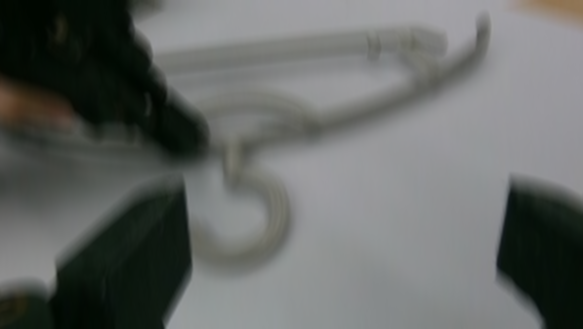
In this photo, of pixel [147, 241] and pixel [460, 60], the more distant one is pixel [460, 60].
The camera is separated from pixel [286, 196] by 245 mm.
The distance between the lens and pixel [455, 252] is 206 mm.
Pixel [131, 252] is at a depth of 74 mm.
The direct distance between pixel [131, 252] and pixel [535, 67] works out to 332 mm.
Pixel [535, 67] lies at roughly 303 mm from the camera.
